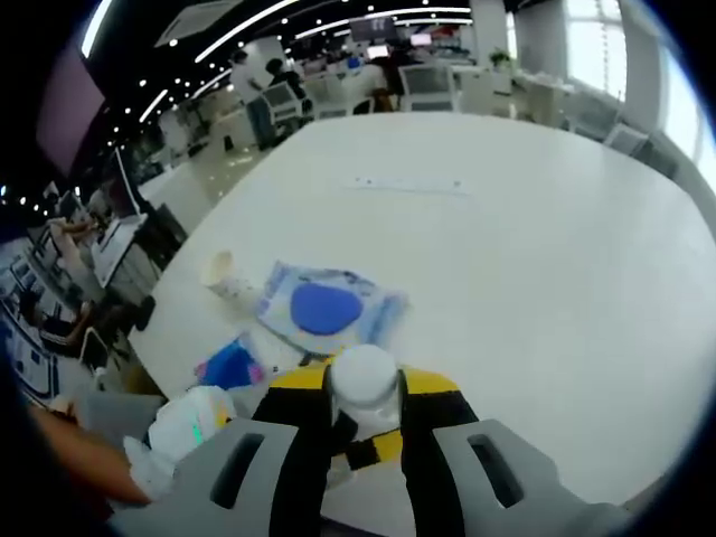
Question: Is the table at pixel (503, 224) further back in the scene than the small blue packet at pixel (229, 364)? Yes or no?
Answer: Yes

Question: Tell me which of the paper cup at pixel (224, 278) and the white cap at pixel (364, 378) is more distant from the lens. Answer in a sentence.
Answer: It's the paper cup.

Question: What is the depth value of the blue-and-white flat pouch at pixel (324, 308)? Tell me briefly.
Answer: Depth: 320 millimeters.

